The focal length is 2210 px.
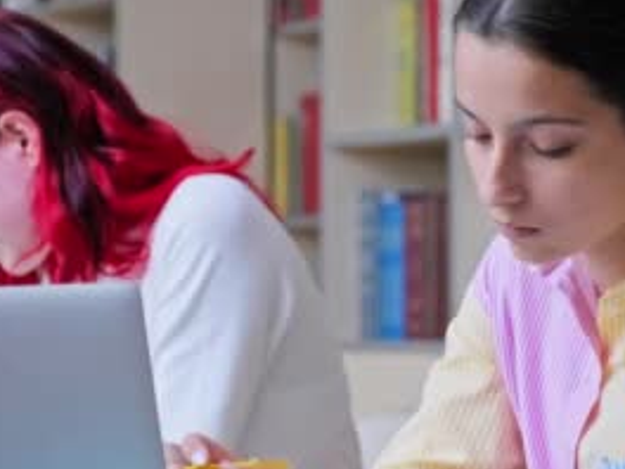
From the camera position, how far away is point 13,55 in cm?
228

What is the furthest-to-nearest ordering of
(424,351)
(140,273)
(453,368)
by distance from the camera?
(424,351), (140,273), (453,368)

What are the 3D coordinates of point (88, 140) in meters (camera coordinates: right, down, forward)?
(-0.23, -0.10, 2.29)

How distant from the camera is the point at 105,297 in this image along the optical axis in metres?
1.30

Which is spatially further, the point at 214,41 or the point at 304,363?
the point at 214,41

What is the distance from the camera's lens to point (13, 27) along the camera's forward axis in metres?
2.31

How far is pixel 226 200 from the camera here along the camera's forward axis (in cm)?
218

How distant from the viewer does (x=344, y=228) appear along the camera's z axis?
4.14m

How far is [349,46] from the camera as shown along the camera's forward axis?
13.5 feet

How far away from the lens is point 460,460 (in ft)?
5.93

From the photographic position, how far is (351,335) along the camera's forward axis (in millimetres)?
4108

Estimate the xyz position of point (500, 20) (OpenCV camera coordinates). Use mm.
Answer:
(131, -149, 1548)

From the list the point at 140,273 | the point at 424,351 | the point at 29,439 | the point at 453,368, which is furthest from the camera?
the point at 424,351

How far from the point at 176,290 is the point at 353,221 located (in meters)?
2.03

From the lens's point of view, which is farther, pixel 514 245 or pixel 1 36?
pixel 1 36

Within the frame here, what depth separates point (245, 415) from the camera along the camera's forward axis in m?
2.16

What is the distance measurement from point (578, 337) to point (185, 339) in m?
0.53

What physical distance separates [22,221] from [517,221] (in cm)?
85

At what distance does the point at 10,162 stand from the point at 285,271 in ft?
1.01

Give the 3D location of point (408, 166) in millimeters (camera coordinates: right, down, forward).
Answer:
(182, -128, 4205)

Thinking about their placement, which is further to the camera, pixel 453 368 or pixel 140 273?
pixel 140 273

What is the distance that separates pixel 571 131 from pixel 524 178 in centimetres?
5

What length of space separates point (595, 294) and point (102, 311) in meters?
0.54
